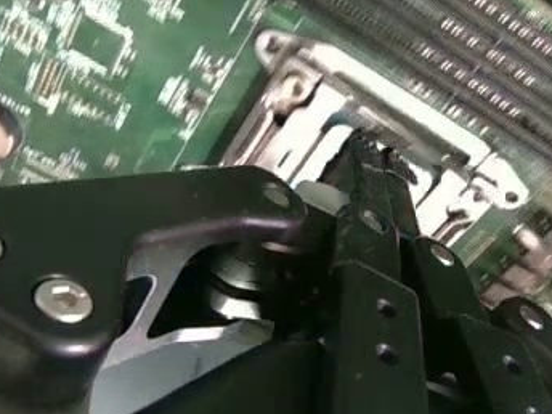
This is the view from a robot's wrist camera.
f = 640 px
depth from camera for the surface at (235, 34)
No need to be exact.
about 0.19 meters
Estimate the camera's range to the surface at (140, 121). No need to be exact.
about 0.21 meters
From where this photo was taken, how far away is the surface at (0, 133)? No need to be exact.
about 0.22 meters
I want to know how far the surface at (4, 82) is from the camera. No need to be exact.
about 0.21 meters
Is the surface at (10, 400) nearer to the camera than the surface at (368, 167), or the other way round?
the surface at (10, 400)
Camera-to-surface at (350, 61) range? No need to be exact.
about 0.19 meters
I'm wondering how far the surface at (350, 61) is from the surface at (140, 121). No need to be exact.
about 0.07 meters
